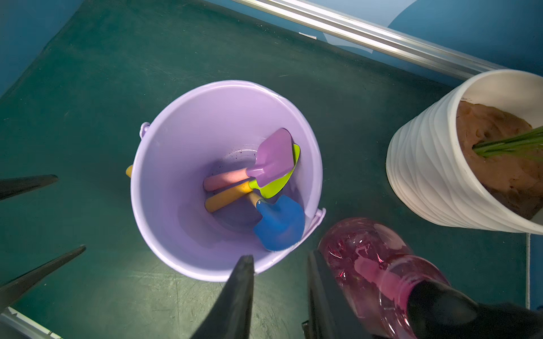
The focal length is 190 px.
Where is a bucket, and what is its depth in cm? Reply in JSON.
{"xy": [202, 139], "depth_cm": 30.2}
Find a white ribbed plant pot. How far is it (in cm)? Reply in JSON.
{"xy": [434, 182], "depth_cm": 26.8}
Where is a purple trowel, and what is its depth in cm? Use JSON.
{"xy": [274, 164], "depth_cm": 27.5}
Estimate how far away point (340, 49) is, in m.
0.481
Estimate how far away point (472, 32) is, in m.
0.341
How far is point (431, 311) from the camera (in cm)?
14.6
